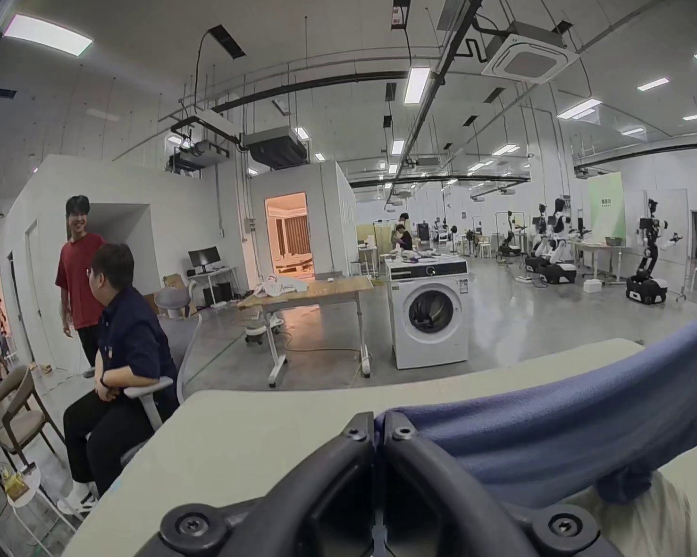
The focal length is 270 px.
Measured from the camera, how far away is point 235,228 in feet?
20.22

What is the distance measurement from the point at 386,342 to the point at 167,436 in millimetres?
2216

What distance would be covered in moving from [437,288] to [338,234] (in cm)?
511.8

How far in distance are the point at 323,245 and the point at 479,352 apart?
5.32 metres

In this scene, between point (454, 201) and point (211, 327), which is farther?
point (454, 201)

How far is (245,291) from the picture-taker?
6382 mm

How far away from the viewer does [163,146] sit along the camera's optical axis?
17.698 ft

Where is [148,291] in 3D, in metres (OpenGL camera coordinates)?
(-4.033, -0.181, -4.448)

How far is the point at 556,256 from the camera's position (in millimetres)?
3855

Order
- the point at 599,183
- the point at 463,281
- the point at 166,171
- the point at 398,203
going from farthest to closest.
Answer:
the point at 398,203 > the point at 166,171 > the point at 599,183 > the point at 463,281

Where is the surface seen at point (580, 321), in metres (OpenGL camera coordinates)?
(2.622, -0.446, -2.240)

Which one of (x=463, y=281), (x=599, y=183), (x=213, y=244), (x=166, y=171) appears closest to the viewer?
(x=463, y=281)

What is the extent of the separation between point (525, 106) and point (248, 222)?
26.093 ft

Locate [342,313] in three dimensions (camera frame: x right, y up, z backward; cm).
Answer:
(-9.4, -52.0, -392.0)

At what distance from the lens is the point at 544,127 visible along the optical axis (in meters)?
5.02

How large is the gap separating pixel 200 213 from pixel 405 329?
5877mm

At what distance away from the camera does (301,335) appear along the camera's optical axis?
317.2 centimetres

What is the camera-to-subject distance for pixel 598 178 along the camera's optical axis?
3477 mm

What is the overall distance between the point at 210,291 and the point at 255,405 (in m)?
5.24

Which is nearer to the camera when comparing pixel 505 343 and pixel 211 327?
pixel 505 343

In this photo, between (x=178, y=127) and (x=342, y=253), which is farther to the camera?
(x=342, y=253)

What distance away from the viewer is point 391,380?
6.199ft

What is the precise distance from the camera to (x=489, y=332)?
8.134ft
